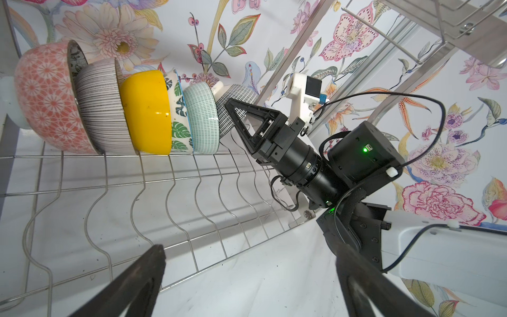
(1) How far am I from the black-and-white bowl at <224, 113>, measured at the fingertips? (Unit: centimetres)
Solution: 19.2 centimeters.
